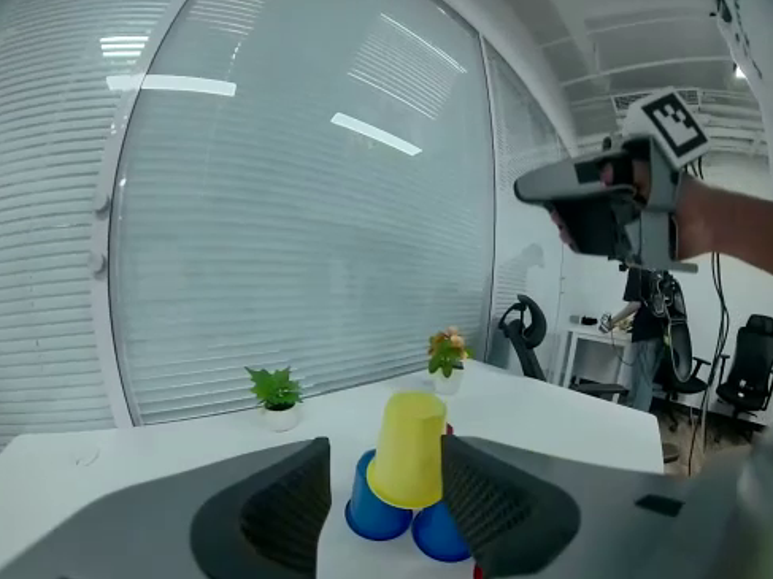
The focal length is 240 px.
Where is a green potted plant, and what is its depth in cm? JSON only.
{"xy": [276, 392], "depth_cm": 35.1}
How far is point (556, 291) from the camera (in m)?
1.364
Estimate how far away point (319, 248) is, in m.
0.475
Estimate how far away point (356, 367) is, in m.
0.570
